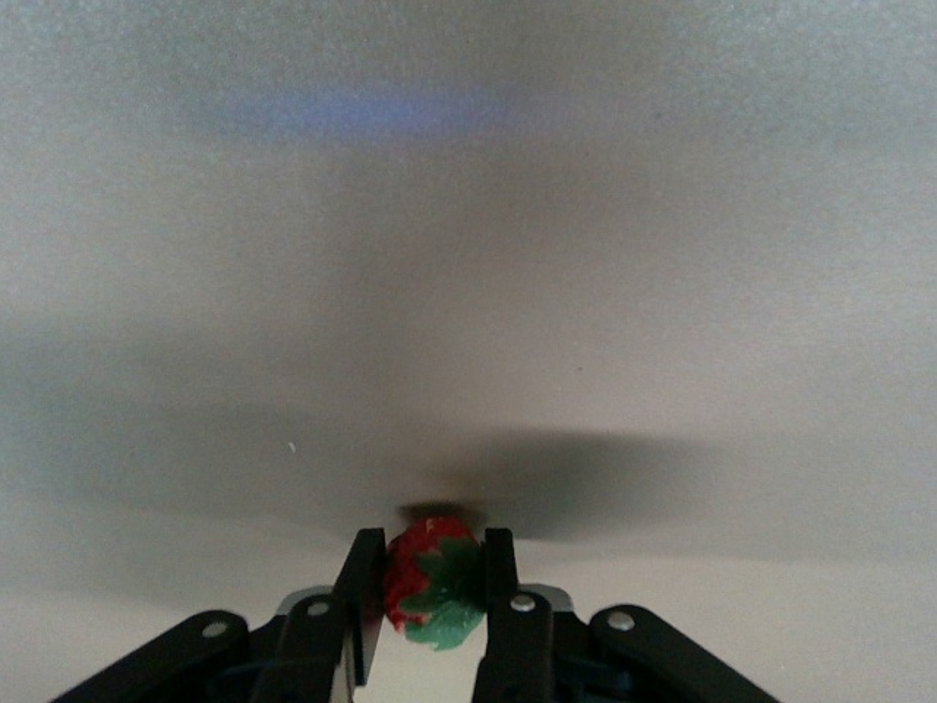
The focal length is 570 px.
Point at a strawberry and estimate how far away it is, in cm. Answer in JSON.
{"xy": [434, 607], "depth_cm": 13.9}
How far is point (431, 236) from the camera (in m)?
0.115
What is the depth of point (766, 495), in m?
0.141
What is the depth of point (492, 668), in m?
0.090
